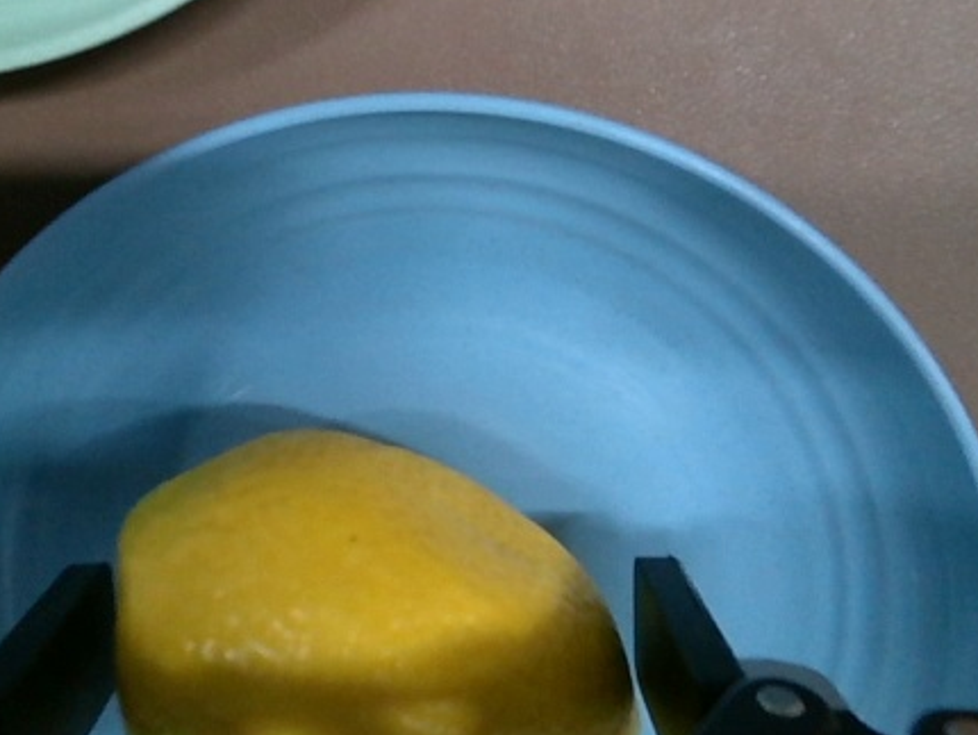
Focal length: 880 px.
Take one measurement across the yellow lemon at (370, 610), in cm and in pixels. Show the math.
True size ≈ 7.3 cm
Endpoints: (117, 610), (608, 610)
Apparent size = 608 − 117 = 491 px
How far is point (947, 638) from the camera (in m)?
0.15
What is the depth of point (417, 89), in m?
0.16
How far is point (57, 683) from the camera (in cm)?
12.5
